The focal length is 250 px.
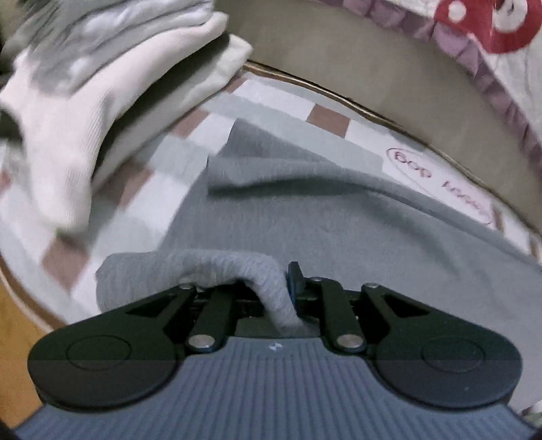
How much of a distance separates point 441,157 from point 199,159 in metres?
0.471

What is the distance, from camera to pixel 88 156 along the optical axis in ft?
0.544

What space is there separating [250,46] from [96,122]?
0.340 metres

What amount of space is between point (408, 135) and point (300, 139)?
247 millimetres

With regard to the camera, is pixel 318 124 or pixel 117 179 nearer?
pixel 117 179

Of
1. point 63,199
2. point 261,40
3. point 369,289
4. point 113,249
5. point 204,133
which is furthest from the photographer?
point 261,40

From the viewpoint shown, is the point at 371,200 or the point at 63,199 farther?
the point at 371,200

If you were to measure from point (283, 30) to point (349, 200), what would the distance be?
372 millimetres

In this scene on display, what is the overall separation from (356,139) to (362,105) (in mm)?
97

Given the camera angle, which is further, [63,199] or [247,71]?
[247,71]

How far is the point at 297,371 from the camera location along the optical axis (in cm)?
5.0

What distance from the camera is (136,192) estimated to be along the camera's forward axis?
269 mm

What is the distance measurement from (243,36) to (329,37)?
0.607ft

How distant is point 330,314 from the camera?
0.253 ft

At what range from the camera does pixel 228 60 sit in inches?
14.33

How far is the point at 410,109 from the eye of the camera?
40.9 centimetres

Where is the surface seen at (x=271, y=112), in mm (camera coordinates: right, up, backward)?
(-8, 176, -398)

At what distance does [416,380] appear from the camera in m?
0.042

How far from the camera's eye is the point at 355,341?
0.060 meters

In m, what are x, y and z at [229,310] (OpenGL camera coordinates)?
(-0.016, -0.032, -0.081)

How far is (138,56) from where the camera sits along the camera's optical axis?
7.42 inches

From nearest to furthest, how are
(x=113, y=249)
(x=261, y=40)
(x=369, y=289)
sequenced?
(x=369, y=289) < (x=113, y=249) < (x=261, y=40)

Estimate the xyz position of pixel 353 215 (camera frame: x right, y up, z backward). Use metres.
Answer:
(0.087, 0.003, -0.275)
